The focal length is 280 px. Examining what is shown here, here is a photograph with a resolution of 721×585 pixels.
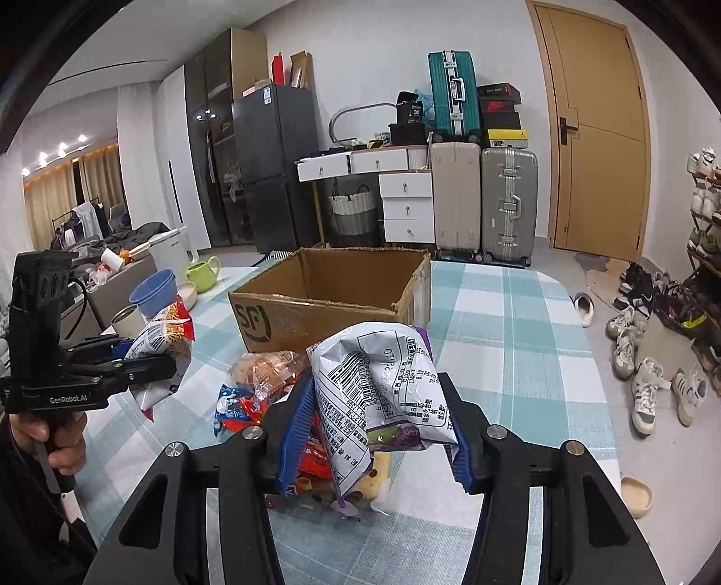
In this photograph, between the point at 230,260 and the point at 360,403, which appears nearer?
the point at 360,403

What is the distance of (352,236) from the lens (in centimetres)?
239.0

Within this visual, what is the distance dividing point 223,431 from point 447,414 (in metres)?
0.310

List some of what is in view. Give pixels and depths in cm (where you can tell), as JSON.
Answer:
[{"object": "green mug", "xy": [203, 272], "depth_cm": 94.5}, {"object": "crumpled silver-and-purple snack bag", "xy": [378, 387], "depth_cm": 10.5}, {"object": "blue-and-red wrapper", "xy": [234, 405], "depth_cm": 27.0}, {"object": "clear bread packet", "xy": [266, 369]}]

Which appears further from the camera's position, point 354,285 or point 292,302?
point 354,285

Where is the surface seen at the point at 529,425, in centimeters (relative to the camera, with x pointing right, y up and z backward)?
(17.5, -12.7, -25.6)

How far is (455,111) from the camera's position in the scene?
4.882ft

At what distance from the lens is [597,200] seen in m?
1.958

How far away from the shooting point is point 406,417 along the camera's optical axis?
0.093 m

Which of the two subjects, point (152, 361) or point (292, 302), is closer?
point (152, 361)

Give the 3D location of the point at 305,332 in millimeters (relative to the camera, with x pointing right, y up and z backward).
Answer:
(-77, -22, -309)

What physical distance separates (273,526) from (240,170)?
326.8 cm

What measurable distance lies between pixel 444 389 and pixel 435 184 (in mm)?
1993

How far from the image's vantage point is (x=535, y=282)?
538mm

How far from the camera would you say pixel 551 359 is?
0.337 m

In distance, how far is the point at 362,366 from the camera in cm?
11.0

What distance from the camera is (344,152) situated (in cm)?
205.1

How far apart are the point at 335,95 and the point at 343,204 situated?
1385mm
